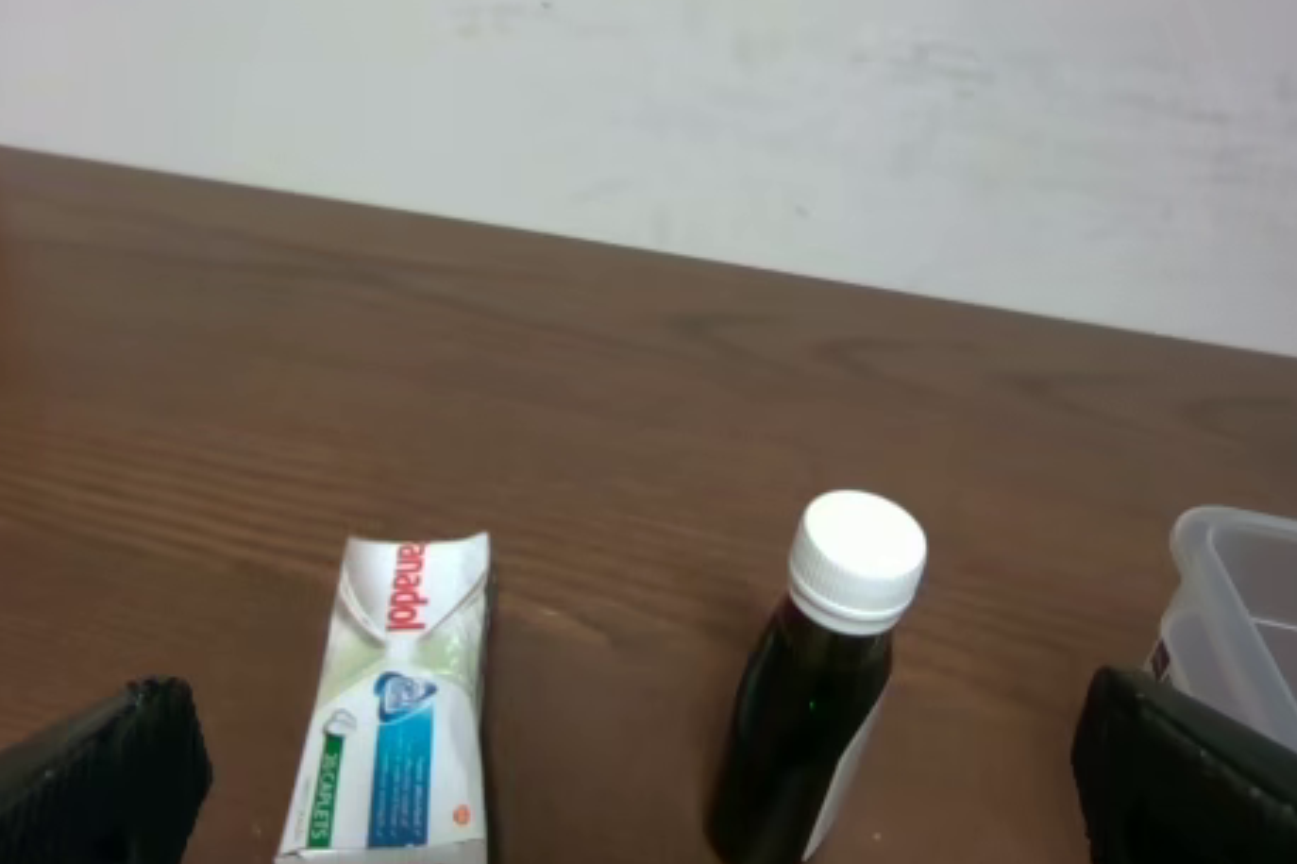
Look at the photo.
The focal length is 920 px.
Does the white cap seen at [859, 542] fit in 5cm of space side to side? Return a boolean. true
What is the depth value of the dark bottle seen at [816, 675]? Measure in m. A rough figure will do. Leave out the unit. 0.22
